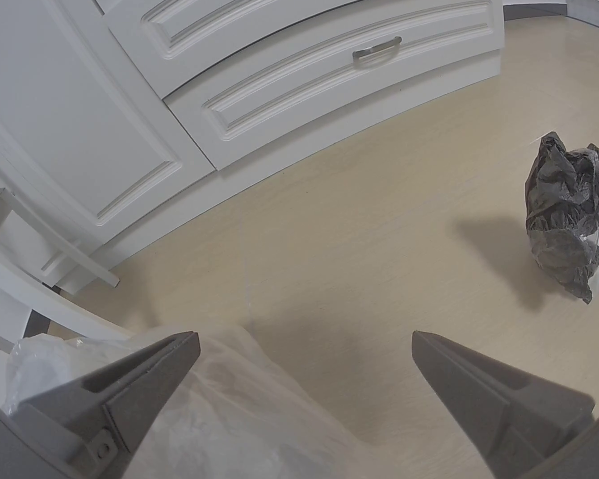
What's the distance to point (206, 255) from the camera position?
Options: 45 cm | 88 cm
45 cm
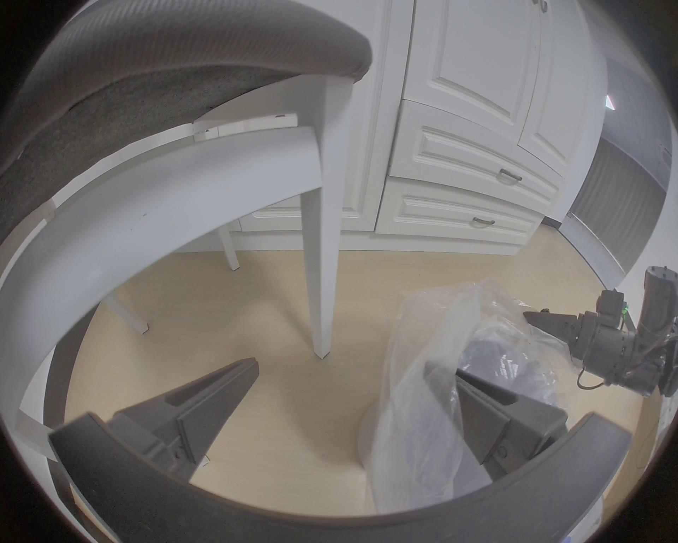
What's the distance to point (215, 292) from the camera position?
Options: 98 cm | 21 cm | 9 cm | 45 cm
45 cm
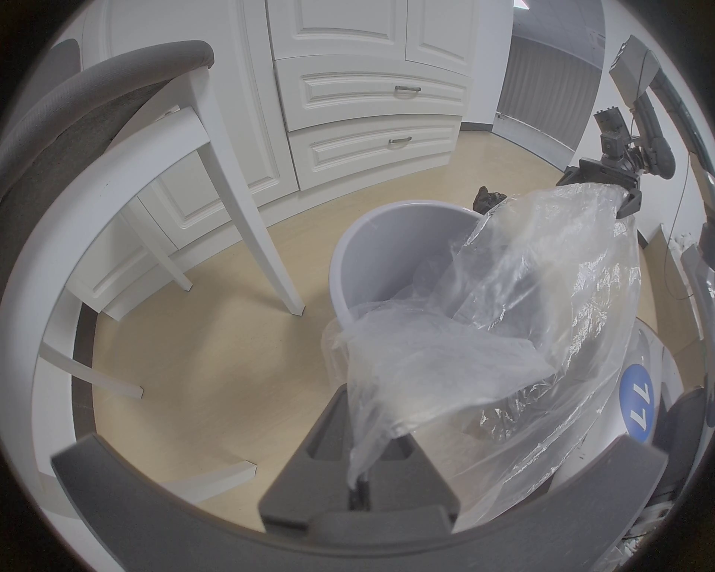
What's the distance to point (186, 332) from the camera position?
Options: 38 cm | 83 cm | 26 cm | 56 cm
38 cm
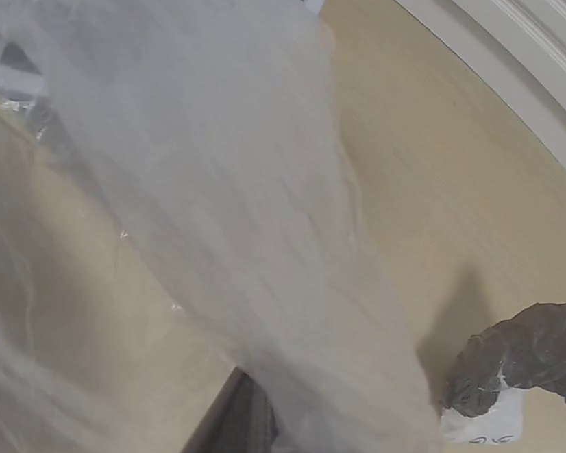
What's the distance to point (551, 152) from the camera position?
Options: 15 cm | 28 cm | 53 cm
53 cm
